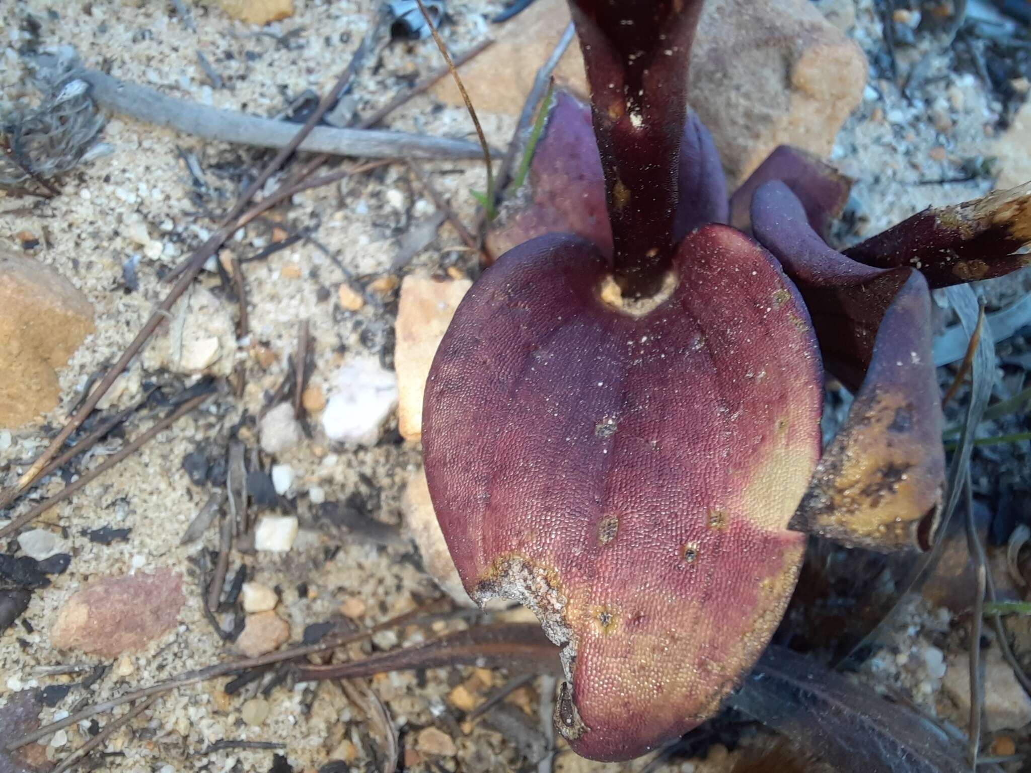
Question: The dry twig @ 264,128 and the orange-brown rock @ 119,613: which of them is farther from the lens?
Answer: The dry twig.

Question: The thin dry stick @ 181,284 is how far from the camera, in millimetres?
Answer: 161 mm.

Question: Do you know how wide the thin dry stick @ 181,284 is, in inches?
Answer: 0.1 in.

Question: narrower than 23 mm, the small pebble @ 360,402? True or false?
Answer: True.

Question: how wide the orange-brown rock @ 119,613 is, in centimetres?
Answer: 1.1 cm.

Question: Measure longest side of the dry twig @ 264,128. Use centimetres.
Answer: 6.8 cm.

